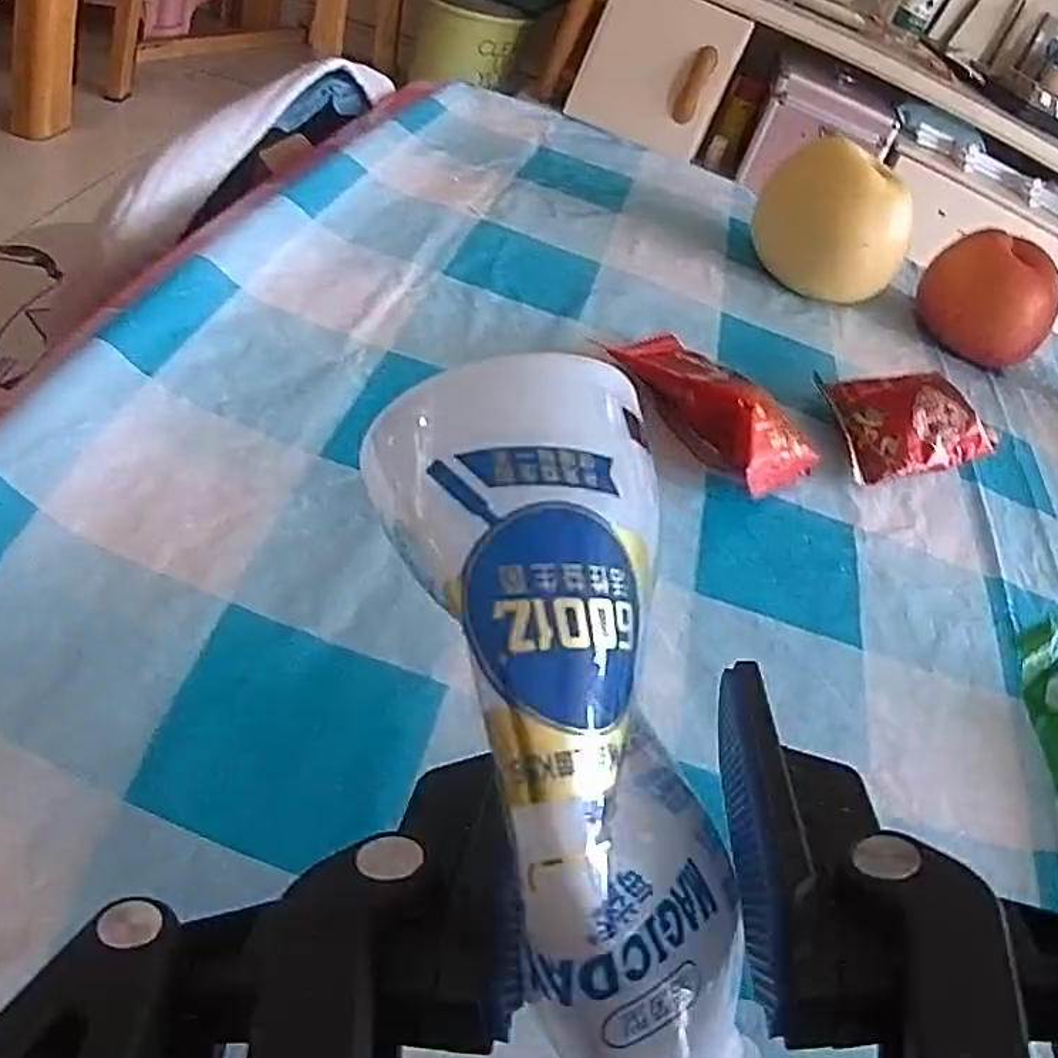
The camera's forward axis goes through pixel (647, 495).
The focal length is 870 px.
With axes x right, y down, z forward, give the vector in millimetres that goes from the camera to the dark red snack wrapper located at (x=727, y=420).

(28, -17, 276)

